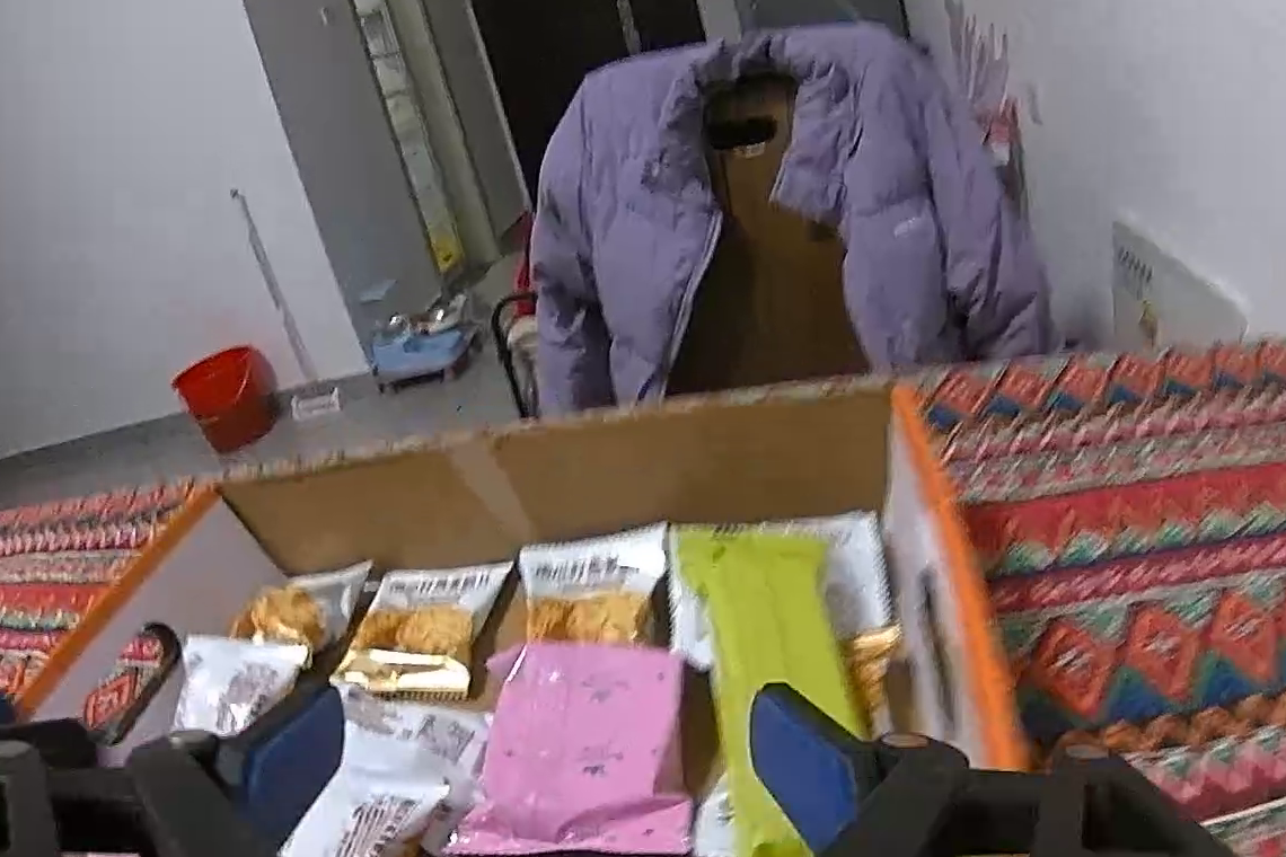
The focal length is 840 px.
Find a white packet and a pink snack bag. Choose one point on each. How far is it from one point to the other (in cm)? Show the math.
White packet: at (613, 572), depth ≈ 33.8 cm
Pink snack bag: at (581, 760), depth ≈ 24.9 cm
Gap in the image plane ≈ 5.3 cm
Depth gap = 33.8 - 24.9 = 8.9 cm
Total distance = √(gap in the image plane² + depth gap²) = √(5.3² + 8.9²) = 10.4 cm
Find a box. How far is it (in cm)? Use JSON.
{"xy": [831, 444], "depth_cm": 31.7}
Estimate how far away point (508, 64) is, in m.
4.16
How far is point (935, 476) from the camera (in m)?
0.24
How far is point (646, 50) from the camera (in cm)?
399.3
